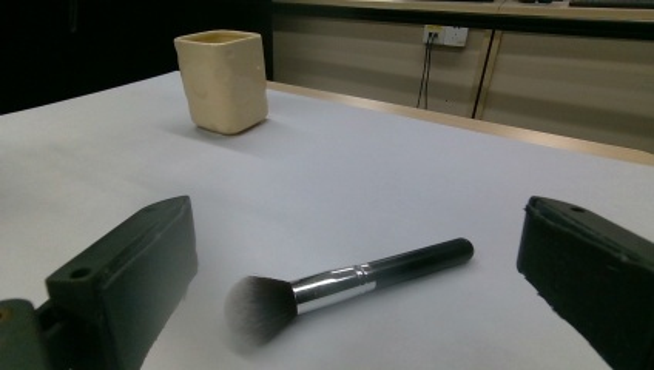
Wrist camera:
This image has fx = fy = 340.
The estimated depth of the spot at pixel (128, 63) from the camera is 878 mm.
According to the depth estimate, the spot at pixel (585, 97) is 1256 mm from the camera.
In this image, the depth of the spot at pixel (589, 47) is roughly 1183 mm.
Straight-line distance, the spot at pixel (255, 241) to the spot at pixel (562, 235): 210 mm.
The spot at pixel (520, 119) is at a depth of 1399 mm.
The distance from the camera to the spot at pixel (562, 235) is 76 mm.
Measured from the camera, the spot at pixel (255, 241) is 254 mm away.
